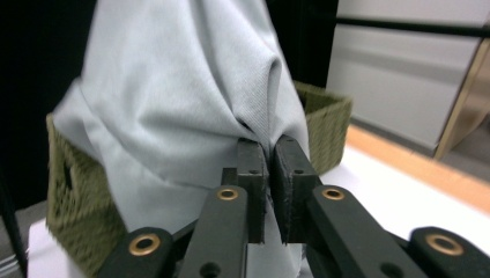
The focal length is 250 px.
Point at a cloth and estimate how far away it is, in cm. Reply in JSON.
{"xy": [183, 88], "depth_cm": 10.0}
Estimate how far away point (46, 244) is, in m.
0.320
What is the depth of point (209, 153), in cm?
10.6
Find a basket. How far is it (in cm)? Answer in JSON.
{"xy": [328, 139], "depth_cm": 37.1}
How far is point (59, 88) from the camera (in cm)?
81.1
